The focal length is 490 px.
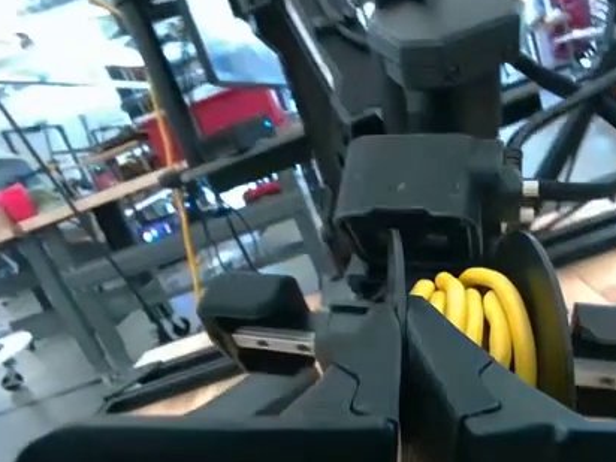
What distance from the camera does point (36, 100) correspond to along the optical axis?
4989 millimetres

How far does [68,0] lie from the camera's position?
4.738m

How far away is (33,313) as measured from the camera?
3.388 meters

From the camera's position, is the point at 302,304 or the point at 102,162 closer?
the point at 302,304

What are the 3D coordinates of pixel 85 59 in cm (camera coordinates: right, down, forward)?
(-216.4, -168.7, 498.8)

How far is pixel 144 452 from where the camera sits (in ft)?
0.113

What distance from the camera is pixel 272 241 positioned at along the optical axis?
2.301m

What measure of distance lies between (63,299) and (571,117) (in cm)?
244.7

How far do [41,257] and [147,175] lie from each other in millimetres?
689

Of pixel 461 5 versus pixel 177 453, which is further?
pixel 461 5

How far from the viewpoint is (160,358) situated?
2.468 feet

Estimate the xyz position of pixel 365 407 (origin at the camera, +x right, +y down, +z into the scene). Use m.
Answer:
(0.007, 0.022, 0.059)

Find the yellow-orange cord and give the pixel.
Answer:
(480, 310)

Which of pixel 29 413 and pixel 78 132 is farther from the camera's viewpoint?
pixel 78 132

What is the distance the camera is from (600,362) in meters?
0.155

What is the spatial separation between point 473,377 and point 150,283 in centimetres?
284.0

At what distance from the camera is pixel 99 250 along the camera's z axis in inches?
106.31

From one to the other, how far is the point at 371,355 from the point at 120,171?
2.524 m
